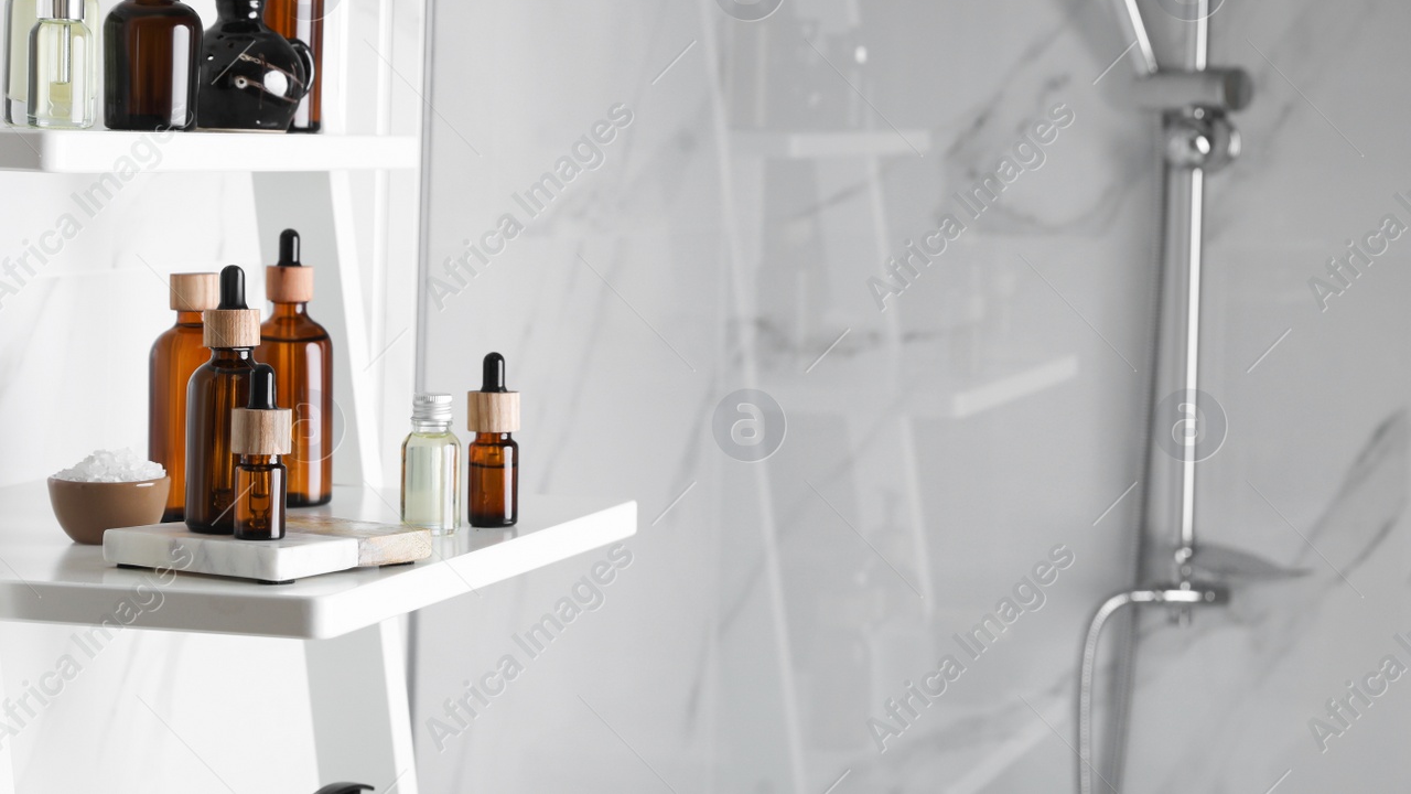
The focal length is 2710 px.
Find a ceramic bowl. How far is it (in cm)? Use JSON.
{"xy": [106, 507], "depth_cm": 147.2}
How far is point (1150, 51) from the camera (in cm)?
188.9
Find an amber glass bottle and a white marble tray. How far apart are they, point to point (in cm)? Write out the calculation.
Amber glass bottle: pixel (300, 375), depth ≈ 157.6 cm
White marble tray: pixel (270, 555), depth ≈ 139.0 cm
Gap in the image plane ≈ 8.1 cm
Depth gap = 157.6 - 139.0 = 18.6 cm
Distance = √(gap in the image plane² + depth gap²) = √(8.1² + 18.6²) = 20.3 cm
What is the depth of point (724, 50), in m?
2.003
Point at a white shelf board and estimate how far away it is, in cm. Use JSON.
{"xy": [172, 149], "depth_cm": 140.5}
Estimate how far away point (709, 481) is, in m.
2.019
